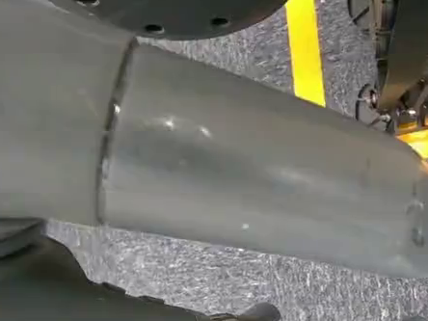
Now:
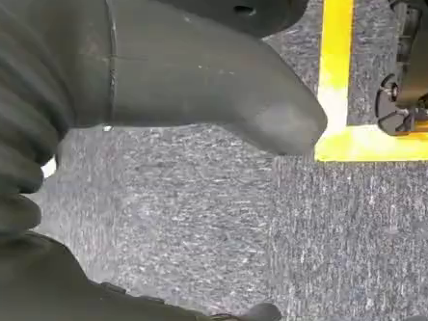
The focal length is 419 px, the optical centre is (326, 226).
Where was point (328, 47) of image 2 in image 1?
[299, 73]
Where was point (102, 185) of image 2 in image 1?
[92, 246]
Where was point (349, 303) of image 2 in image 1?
[363, 317]
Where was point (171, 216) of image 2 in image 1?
[167, 264]
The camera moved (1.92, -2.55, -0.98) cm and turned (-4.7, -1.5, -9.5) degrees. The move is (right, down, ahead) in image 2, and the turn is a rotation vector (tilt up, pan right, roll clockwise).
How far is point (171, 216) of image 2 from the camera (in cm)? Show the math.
Same point in image 1: (167, 264)
Lens distortion: small
Without the rotation = (167, 264) rotated by (4.7, 1.5, 9.5) degrees = (178, 204)
Parallax in y = 204 - 216 = -12 px
Pixels from centre = 204 - 226 = -22 px
Depth = (focal length × move down - pixels from centre × move ahead) / parallax = (419 × (-2.55) - (-22) × (-0.98)) / (-12) = (-1068.45 - 21.56) / (-12) = -1090.01 / (-12) = 90.8 cm
